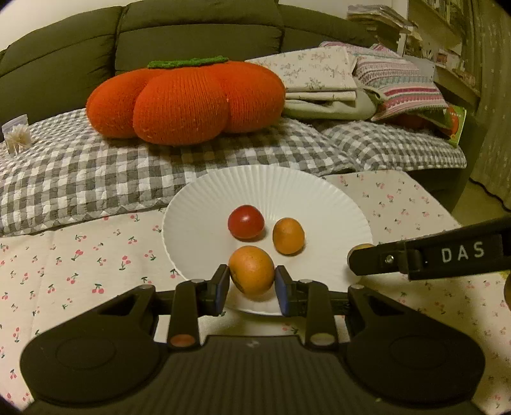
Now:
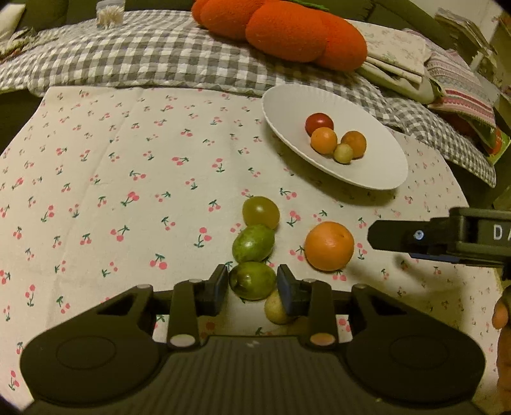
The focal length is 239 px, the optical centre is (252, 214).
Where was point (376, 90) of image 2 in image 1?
[310, 130]
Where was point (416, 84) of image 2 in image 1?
[351, 102]
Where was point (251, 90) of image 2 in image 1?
[159, 200]
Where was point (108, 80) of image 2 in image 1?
[20, 228]
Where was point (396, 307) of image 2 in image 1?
on the gripper
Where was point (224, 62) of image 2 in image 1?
[122, 174]
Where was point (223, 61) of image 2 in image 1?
[120, 174]
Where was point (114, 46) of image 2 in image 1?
[16, 185]
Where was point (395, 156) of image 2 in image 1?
[351, 221]
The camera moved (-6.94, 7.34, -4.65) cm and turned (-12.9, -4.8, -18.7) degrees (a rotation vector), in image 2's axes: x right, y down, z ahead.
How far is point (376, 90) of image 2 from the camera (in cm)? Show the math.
Match in image 1: (310, 130)
Lens distortion: too large to triangulate
Depth ≈ 43.4 cm
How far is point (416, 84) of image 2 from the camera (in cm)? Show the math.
Match in image 1: (351, 102)
Lens distortion: too large to triangulate
Depth ≈ 44.2 cm
